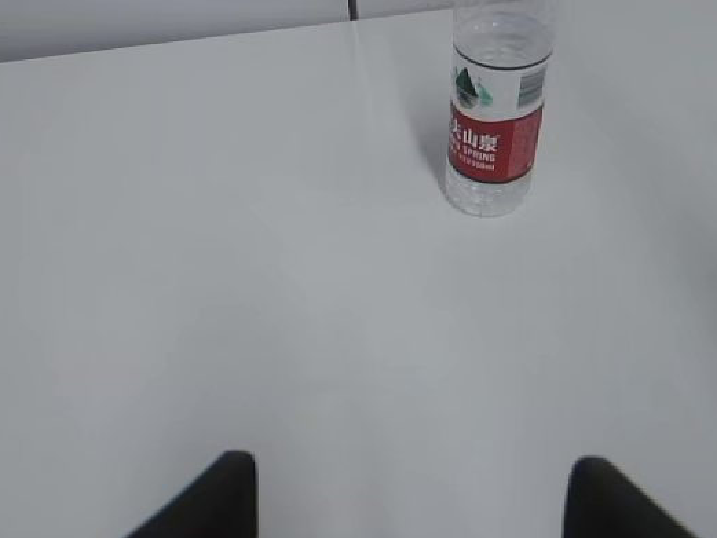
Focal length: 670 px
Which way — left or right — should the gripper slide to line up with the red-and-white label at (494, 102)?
right
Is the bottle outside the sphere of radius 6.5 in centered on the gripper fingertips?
yes
